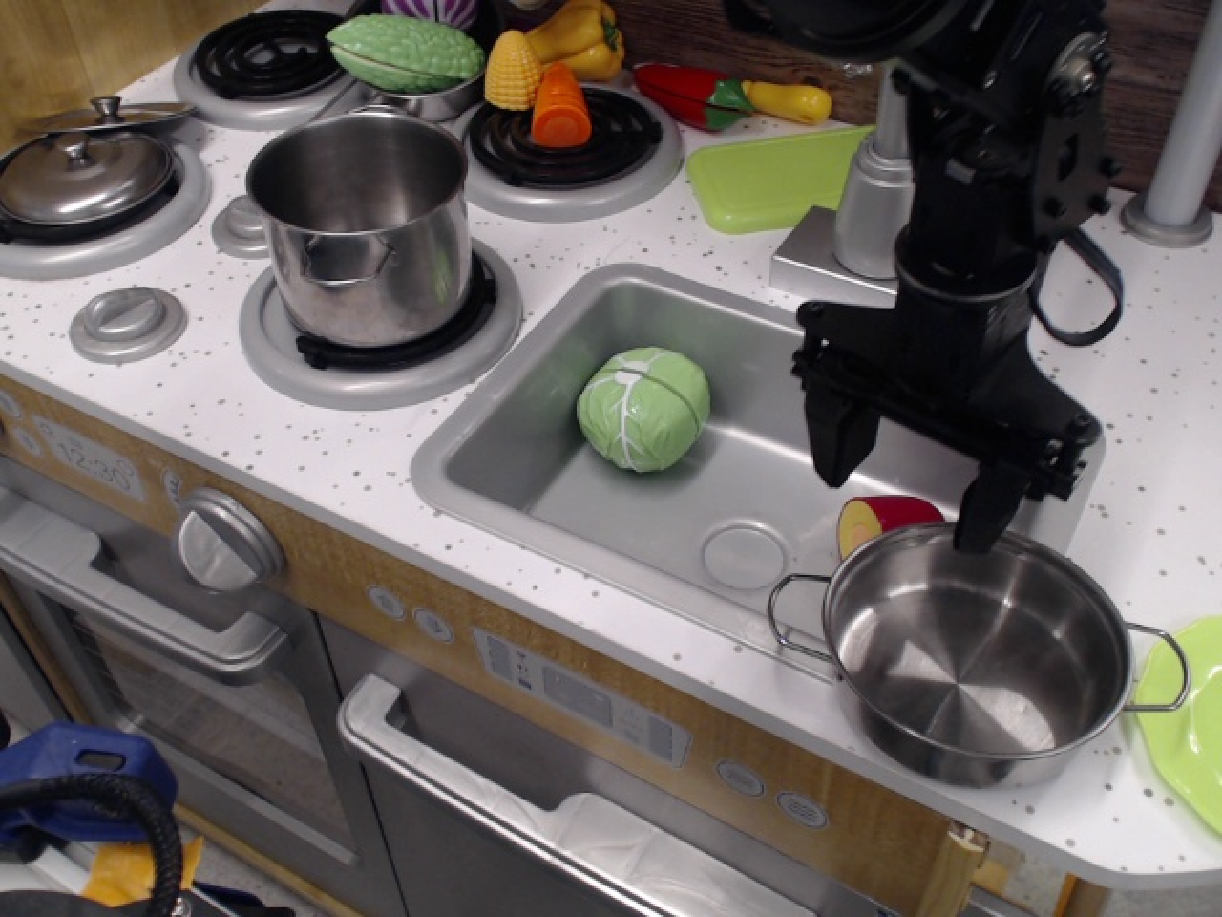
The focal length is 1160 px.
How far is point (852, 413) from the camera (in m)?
0.401
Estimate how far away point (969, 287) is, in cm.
32.5
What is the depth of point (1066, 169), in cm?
30.4
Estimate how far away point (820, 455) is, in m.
0.414
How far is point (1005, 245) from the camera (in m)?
0.317
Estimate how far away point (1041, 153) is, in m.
0.284
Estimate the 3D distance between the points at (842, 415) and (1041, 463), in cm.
6.6
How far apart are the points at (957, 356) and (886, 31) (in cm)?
14.4
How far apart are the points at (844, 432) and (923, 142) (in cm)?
11.3
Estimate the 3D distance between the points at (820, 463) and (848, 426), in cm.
2.0
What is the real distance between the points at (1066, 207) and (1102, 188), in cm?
1.8
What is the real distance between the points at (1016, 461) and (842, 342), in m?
0.066
